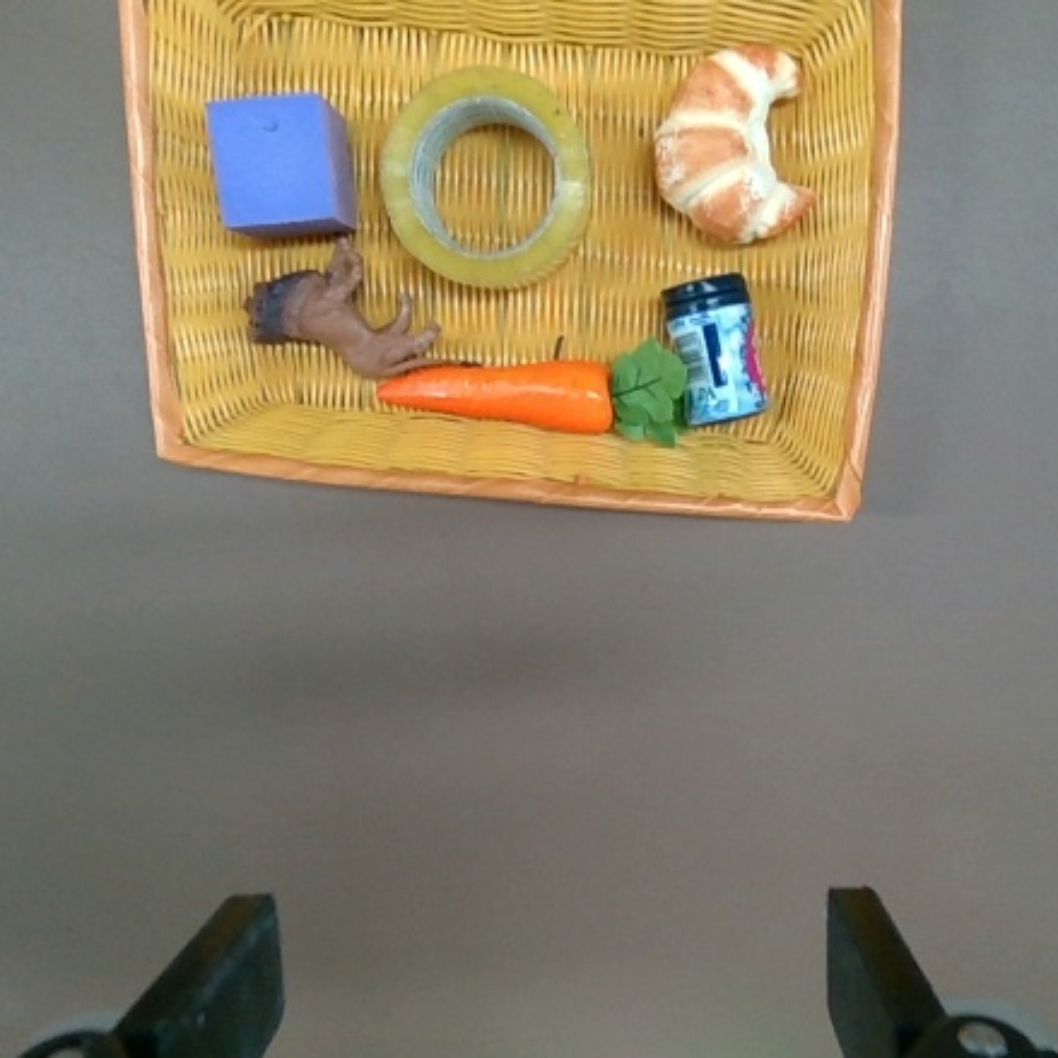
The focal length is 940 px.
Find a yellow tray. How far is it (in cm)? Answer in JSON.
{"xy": [271, 410], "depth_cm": 55.7}
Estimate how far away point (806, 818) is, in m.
0.62
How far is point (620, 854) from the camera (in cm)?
62.5
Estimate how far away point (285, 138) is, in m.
0.48
